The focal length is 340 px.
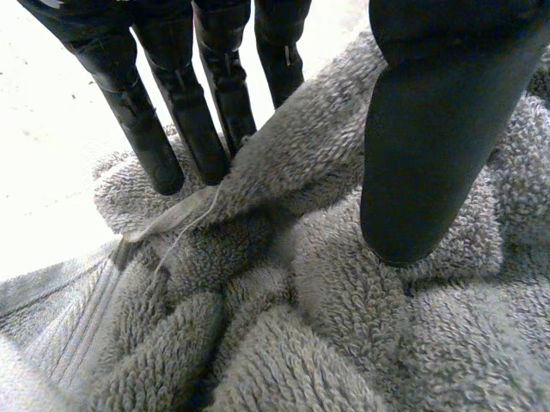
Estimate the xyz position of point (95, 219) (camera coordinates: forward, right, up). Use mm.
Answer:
(392, -210, -12)

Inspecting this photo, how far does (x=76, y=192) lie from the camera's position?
0.567 meters

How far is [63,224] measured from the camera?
406 mm

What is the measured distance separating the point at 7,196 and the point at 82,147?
13.2cm

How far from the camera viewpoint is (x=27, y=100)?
509 mm

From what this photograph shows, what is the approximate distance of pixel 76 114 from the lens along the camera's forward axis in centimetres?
55.7

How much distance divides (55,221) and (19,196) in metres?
0.147

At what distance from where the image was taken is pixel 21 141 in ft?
1.669

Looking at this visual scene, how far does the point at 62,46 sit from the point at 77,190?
0.757ft

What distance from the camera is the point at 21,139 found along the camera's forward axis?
508mm

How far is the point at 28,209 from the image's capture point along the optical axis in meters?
0.522

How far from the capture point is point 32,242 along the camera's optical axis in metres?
0.364

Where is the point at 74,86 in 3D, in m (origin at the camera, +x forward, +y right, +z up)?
(0.551, -0.332, 0.202)

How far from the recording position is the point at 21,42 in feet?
1.635

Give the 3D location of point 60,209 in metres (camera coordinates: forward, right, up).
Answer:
(0.495, -0.318, 0.000)

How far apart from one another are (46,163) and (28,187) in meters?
0.046
